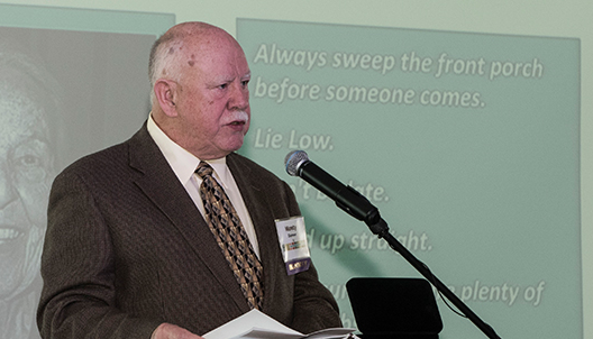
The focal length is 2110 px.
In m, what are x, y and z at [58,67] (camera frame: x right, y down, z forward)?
(-0.81, -0.34, 7.15)

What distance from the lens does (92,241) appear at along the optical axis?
5.27m

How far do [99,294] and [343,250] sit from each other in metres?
2.63

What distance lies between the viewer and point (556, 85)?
27.1 ft

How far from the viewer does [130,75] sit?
23.9 feet

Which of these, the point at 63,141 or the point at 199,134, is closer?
the point at 199,134

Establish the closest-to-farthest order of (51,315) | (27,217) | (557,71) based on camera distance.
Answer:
1. (51,315)
2. (27,217)
3. (557,71)

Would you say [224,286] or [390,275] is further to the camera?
[390,275]

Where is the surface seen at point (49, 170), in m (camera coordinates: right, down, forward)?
(-0.83, 0.00, 7.08)

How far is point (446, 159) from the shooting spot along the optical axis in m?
7.98

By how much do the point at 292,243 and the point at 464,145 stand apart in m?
2.27

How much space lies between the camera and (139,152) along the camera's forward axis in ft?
19.0

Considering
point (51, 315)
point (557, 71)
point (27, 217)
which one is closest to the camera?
point (51, 315)

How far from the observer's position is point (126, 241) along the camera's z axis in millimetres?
5371

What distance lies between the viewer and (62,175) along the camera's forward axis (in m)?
5.61

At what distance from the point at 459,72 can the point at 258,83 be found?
0.90 m

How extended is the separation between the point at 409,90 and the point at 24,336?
189 centimetres

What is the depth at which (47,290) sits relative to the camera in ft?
17.2

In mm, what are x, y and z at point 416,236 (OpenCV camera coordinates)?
(443, 248, 7849)

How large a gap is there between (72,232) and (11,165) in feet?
5.67

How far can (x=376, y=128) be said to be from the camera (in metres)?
7.87

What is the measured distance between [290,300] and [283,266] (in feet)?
0.41
